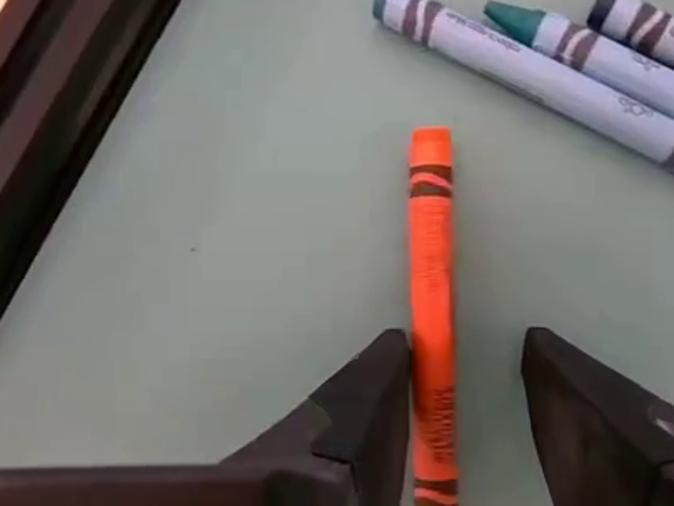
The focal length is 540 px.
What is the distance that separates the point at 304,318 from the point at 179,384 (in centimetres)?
3.0

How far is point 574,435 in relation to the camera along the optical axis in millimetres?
75

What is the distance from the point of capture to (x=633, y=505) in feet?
0.19

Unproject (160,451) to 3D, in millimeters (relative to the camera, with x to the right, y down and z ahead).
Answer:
(-36, 42, 118)

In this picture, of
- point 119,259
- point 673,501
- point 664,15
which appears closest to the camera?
point 673,501

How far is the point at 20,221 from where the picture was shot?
12.0 centimetres

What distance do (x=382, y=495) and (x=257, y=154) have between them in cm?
7.3

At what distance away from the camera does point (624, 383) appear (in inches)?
2.93

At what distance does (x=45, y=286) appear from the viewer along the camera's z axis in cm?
12.5

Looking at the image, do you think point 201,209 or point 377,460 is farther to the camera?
point 201,209

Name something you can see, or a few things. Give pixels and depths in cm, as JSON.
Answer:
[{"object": "table", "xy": [212, 259], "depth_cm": 11.8}]

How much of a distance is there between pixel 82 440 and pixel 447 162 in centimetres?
9.6

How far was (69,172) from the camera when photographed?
0.12 meters

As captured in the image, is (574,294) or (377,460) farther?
(574,294)

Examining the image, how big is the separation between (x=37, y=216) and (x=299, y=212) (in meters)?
0.06

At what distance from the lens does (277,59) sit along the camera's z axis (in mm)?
118

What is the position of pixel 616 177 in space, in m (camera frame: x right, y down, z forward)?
(0.056, -0.015, 0.102)

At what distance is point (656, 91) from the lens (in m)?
0.10
